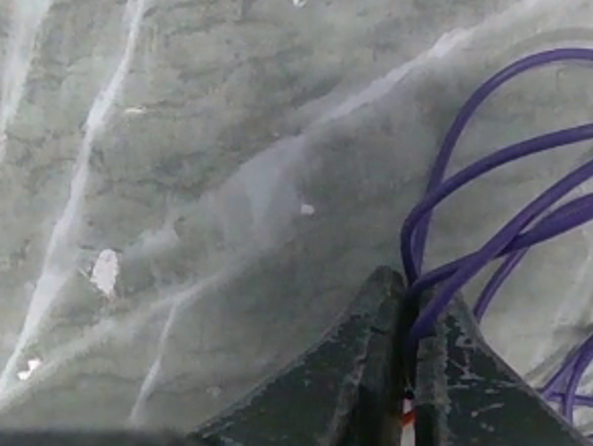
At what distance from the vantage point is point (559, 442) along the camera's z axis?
76mm

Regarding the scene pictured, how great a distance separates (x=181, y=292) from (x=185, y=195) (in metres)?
0.016

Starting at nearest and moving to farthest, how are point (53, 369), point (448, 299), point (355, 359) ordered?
1. point (355, 359)
2. point (448, 299)
3. point (53, 369)

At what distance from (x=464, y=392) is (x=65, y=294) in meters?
0.073

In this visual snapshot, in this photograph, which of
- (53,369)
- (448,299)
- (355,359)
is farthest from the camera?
(53,369)

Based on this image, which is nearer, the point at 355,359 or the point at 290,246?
the point at 355,359

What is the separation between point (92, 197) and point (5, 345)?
26mm

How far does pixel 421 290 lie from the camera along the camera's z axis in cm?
13.0

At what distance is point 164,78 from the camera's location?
0.134m

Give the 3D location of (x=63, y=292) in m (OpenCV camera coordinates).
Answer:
(-0.034, 0.010, 0.141)

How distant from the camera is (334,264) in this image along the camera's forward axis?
0.149 m

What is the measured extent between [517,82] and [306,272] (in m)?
0.048

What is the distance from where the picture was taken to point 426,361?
0.334ft

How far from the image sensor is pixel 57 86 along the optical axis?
13.1 centimetres

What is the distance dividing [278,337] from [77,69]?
54 millimetres

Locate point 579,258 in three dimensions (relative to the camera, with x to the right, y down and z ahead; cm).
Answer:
(5.4, 0.7, 16.0)

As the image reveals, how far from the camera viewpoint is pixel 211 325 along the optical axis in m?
0.148

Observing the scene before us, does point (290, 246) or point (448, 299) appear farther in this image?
point (290, 246)

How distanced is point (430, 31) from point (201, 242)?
0.050 metres

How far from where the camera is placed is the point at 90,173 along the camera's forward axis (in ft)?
0.446

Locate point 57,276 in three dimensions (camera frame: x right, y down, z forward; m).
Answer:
(-0.035, 0.008, 0.140)

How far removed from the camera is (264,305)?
149mm
